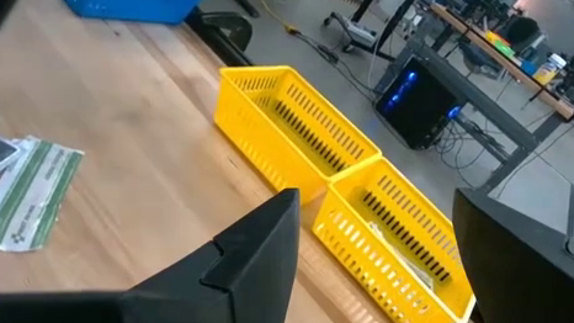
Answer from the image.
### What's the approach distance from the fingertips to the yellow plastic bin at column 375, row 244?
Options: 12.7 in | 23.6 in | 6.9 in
6.9 in

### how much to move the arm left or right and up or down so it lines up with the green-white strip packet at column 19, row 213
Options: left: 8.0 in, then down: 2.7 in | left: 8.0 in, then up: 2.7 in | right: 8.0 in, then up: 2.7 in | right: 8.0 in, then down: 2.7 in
left: 8.0 in, then down: 2.7 in

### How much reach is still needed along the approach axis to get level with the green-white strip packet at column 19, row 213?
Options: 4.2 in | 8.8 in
4.2 in

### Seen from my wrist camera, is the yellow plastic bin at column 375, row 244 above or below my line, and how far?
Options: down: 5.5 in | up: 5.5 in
down: 5.5 in

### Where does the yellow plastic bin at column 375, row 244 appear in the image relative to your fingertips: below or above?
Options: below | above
below

